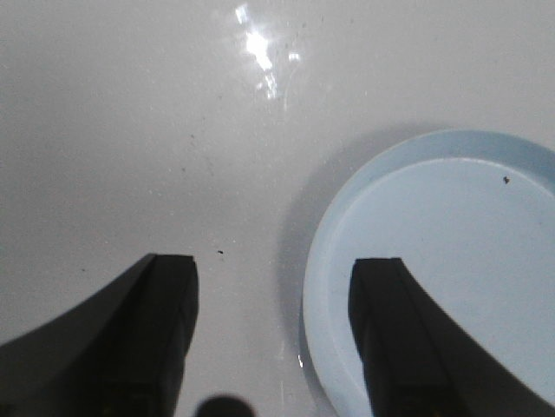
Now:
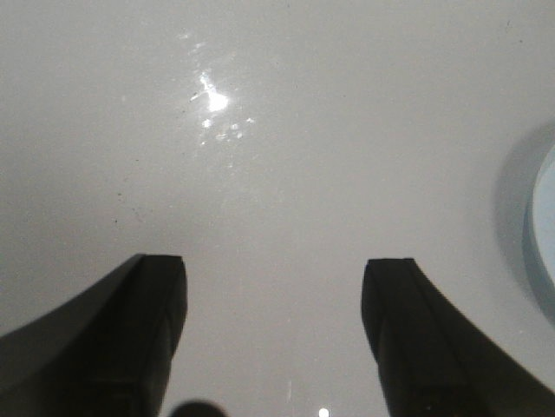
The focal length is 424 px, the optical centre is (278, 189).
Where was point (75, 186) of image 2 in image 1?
[130, 104]
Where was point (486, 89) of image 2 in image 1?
out of view
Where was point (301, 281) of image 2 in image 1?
hidden
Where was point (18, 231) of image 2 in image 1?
[50, 150]
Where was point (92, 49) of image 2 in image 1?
out of view
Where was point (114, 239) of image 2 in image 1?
[172, 183]
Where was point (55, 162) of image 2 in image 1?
[106, 68]
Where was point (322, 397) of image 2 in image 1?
out of view
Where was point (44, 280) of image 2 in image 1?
[77, 219]
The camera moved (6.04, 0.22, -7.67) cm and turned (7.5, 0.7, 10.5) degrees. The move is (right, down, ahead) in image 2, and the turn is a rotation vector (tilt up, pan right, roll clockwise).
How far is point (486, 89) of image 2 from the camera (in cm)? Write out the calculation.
Match in image 1: out of view, so can't triangulate
Depth: about 35.0 cm
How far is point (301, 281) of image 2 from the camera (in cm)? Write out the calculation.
Match in image 1: hidden, so can't triangulate
Depth: about 30.4 cm
